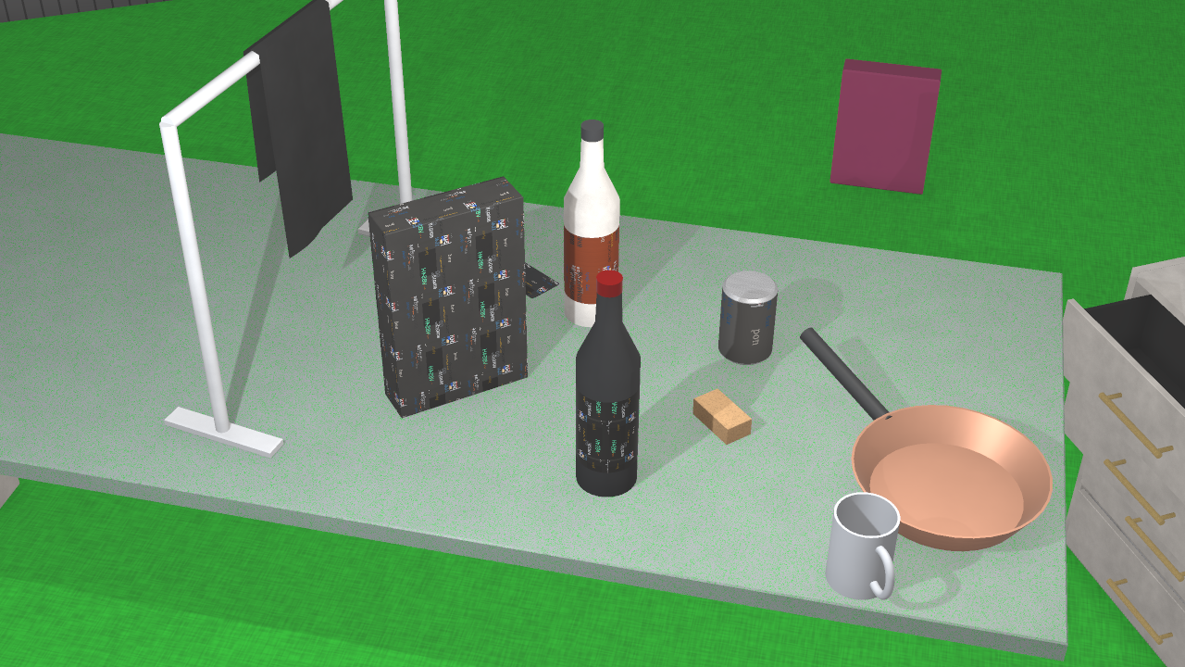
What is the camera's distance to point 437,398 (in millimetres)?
2014

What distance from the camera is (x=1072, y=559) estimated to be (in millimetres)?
2982

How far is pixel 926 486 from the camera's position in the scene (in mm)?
1900

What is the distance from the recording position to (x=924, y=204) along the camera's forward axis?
157.64 inches

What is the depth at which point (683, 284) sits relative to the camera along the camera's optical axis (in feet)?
7.375

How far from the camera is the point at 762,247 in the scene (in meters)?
2.327

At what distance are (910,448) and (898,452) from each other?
0.018m

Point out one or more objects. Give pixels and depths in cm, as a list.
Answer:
- pan (944, 467): 192.9 cm

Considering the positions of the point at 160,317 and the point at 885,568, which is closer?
the point at 885,568

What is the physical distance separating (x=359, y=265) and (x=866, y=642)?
1.196 meters

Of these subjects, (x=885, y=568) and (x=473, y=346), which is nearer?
(x=885, y=568)

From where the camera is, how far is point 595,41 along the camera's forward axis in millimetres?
4741

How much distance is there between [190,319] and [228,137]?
2.191 m

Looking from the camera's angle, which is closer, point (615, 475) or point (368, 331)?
point (615, 475)

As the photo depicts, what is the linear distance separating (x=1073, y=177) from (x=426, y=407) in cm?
263.4

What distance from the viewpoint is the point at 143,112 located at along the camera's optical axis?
171.90 inches

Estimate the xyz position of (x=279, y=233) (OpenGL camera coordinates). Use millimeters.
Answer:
(-477, 152, -2349)

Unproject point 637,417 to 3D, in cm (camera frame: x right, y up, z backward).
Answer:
(5.4, -10.0, -184.3)
